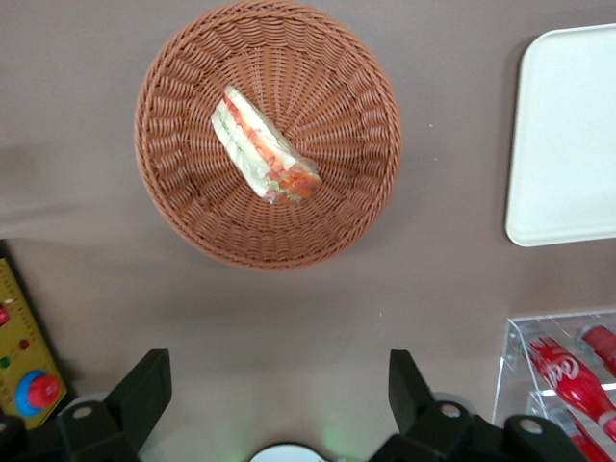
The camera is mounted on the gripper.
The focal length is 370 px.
**In this image, how far are the gripper's fingertips from the sandwich?
Options: 9.6 inches | 1.7 inches | 5.3 inches | 3.0 inches**
9.6 inches

**distance left right from fingers to the round brown wicker basket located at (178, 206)?
Options: 5.6 inches left | 5.6 inches right**
5.6 inches left

**Along the gripper's forward direction, how far do the fingertips have left to the round brown wicker basket?
Options: 6.0 inches | 42.1 inches | 21.9 inches | 11.4 inches**
11.4 inches

